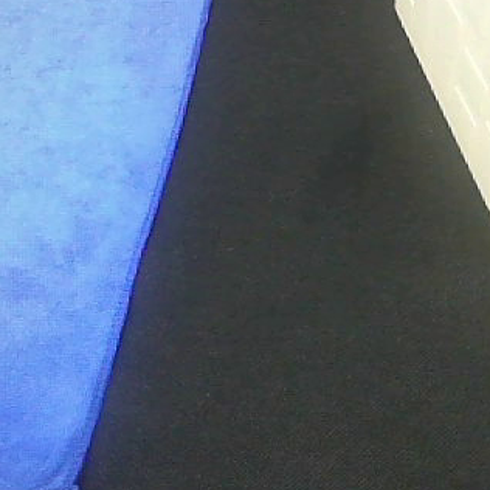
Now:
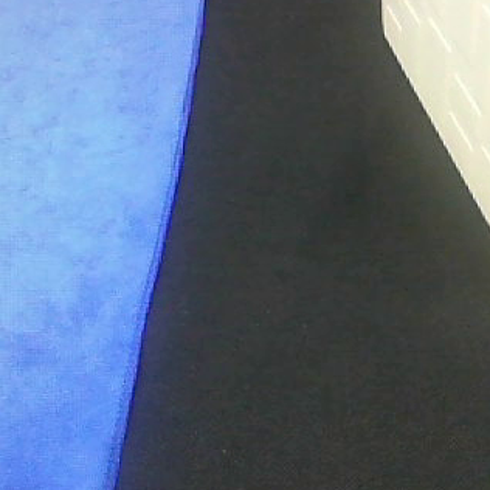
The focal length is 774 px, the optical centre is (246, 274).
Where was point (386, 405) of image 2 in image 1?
[371, 364]
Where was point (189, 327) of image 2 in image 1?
[182, 276]
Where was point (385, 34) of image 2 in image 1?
[396, 9]
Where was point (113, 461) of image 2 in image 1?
[97, 397]
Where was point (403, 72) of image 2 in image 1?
[412, 48]
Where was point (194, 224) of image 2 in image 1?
[193, 176]
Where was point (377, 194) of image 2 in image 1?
[377, 163]
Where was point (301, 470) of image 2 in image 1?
[283, 419]
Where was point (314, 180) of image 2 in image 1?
[315, 145]
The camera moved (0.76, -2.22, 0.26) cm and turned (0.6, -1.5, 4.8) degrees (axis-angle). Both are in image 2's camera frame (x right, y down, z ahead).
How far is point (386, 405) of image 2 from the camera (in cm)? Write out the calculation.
Match in image 1: (371, 364)
Lens distortion: small
Corrected for the turn = (371, 364) rotated by (-0.6, 1.5, -4.8) degrees = (400, 361)
Parallax in y = 361 - 405 = -44 px
Pixels from centre = 361 - 274 = 87 px
Depth = (focal length · move down - pixels from centre · move ahead) / parallax = (774 · (-2.22) - 87 · 0.26) / (-44) = (-1718.28 - 22.62) / (-44) = -1740.9 / (-44) = 39.6 cm
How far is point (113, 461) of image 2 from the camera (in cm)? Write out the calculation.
Match in image 1: (97, 397)
Lens distortion: small
Corrected for the turn = (97, 397) rotated by (-0.6, 1.5, -4.8) degrees = (129, 416)
Parallax in y = 416 - 461 = -45 px
Pixels from centre = 416 - 274 = 142 px
Depth = (focal length · move down - pixels from centre · move ahead) / parallax = (774 · (-2.22) - 142 · 0.26) / (-45) = (-1718.28 - 36.92) / (-45) = -1755.2 / (-45) = 39.0 cm
